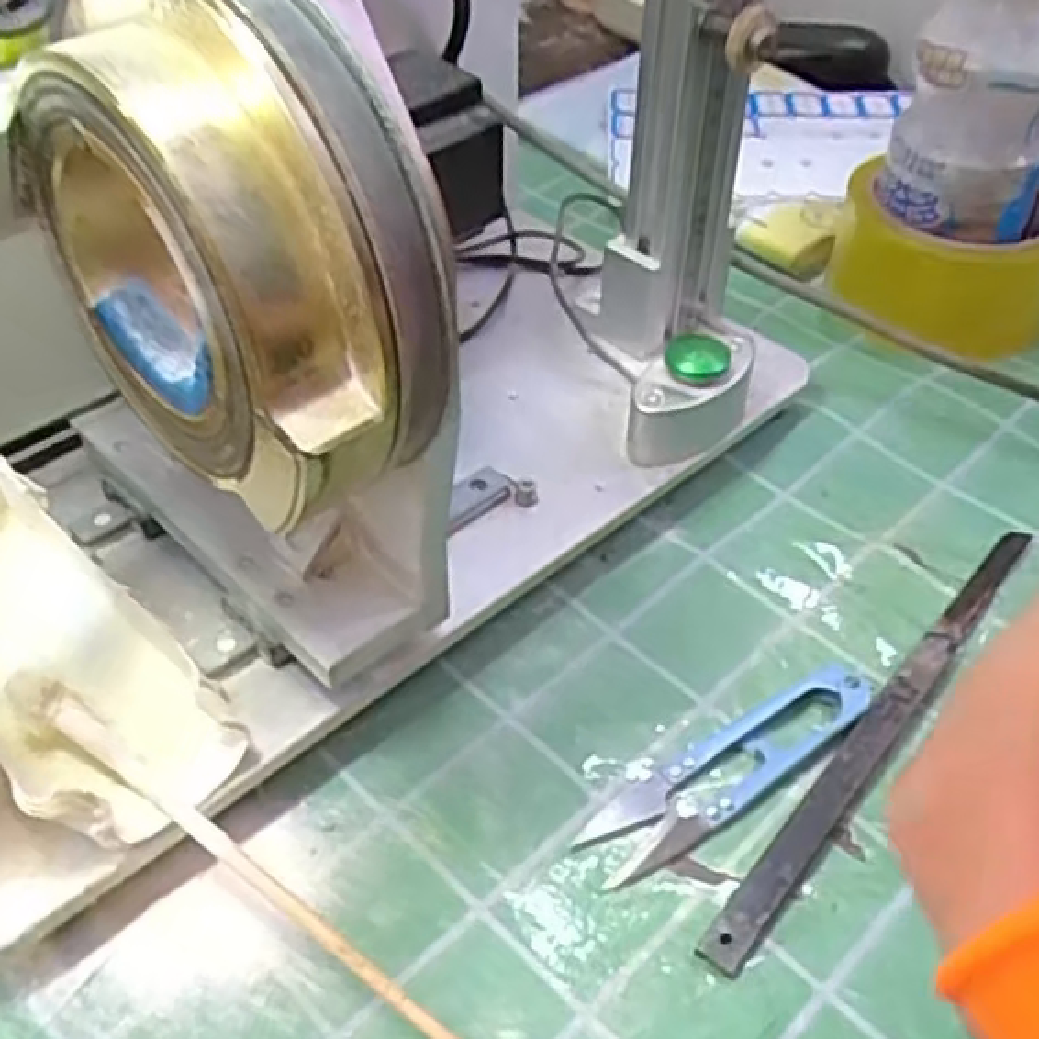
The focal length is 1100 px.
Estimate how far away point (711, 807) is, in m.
0.315
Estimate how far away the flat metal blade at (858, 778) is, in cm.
33.3
